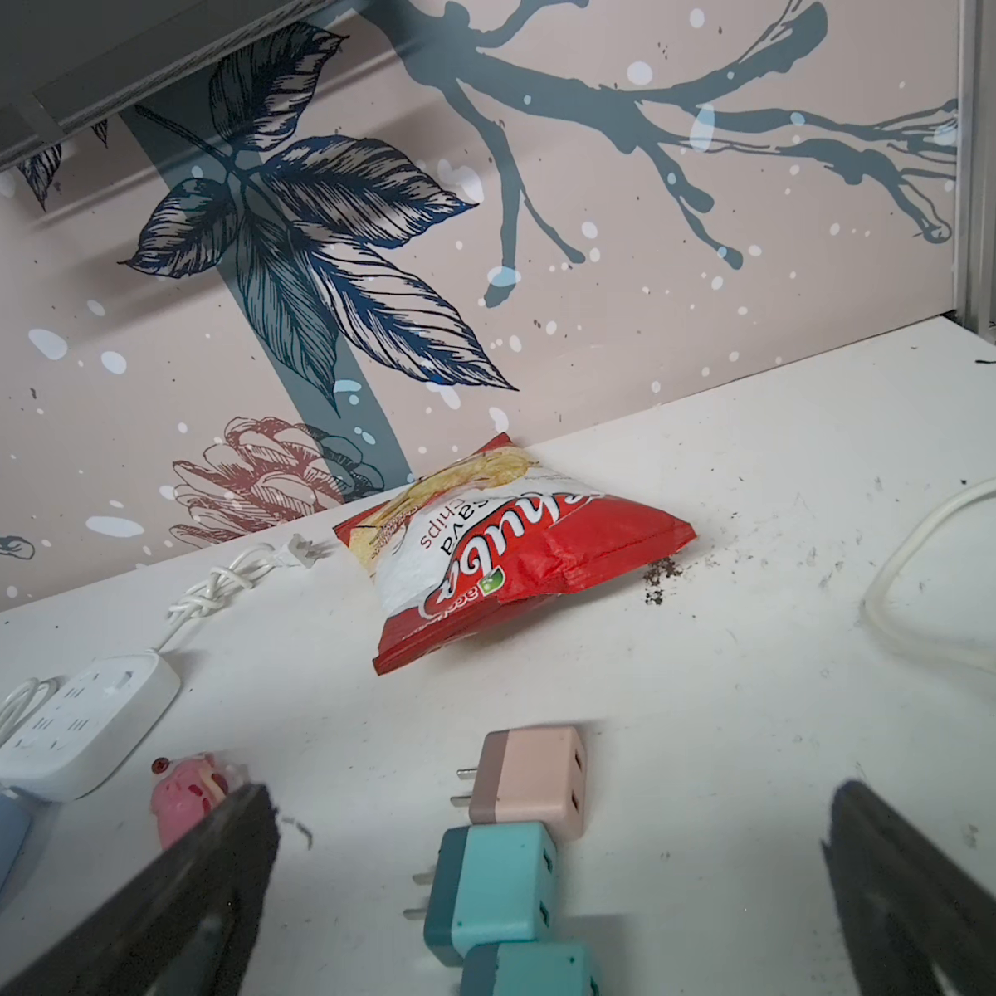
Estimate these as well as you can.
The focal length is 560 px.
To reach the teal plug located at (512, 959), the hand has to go left.
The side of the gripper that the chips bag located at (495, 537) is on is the left.
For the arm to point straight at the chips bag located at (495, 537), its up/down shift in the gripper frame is 9.2 cm down.
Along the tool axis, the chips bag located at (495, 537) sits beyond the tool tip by 23.3 cm.
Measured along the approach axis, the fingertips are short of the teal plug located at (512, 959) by 4.2 cm.
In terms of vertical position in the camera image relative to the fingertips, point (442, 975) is further down.
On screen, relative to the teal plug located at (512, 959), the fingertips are higher.
